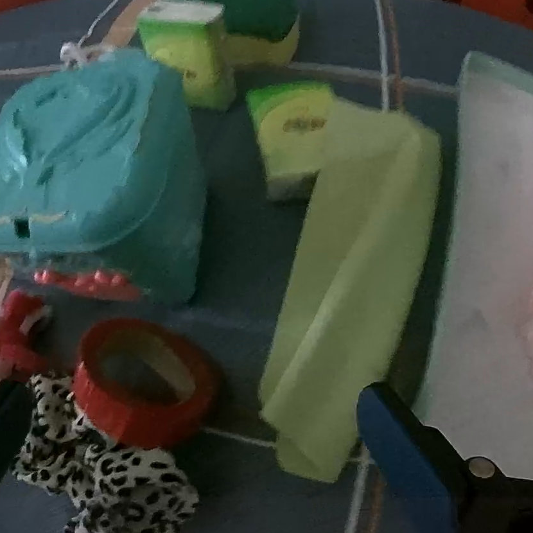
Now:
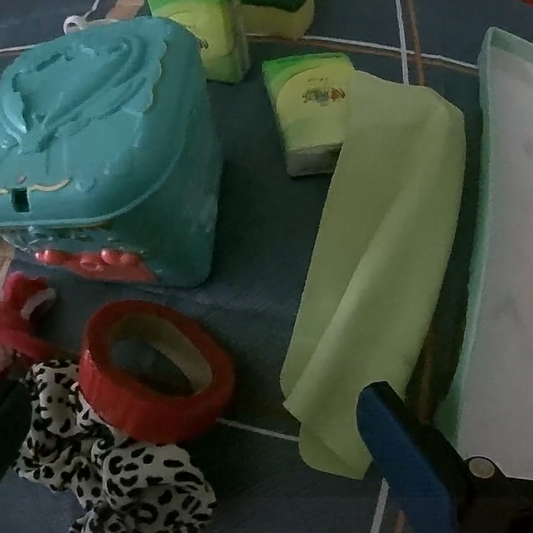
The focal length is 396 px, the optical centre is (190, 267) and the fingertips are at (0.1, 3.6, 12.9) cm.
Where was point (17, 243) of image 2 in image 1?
[17, 264]
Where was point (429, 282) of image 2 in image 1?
[399, 300]
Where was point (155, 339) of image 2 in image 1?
[143, 353]
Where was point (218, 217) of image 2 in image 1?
[202, 242]
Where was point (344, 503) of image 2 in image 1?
[318, 505]
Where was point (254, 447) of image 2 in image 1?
[234, 452]
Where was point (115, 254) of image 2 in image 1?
[107, 276]
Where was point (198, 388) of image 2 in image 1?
[183, 398]
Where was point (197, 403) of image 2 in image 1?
[182, 412]
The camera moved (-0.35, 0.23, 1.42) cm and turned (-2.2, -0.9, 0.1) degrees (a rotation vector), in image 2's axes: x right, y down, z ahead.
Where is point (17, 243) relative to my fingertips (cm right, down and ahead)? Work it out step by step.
Same point in image 1: (17, 264)
Lens distortion: too large to triangulate
Depth ≈ 13.1 cm
Right of the camera ≈ -6.1 cm
Down from the camera ≈ -0.9 cm
Offset = (right, down, depth) - fingertips = (-6.1, -0.9, 13.1) - (0.1, 3.6, 12.9) = (-6.2, -4.5, 0.2) cm
Between the fingers? no
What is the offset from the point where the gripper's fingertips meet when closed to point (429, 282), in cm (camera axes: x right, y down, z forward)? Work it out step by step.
Same point in image 1: (399, 300)
Lens distortion: too large to triangulate
Depth ≈ 12.9 cm
Right of the camera ≈ 9.0 cm
Down from the camera ≈ 0.6 cm
Offset = (right, down, depth) - fingertips = (9.0, 0.6, 12.9) - (0.1, 3.6, 12.9) = (8.9, -3.0, 0.0) cm
Between the fingers? no
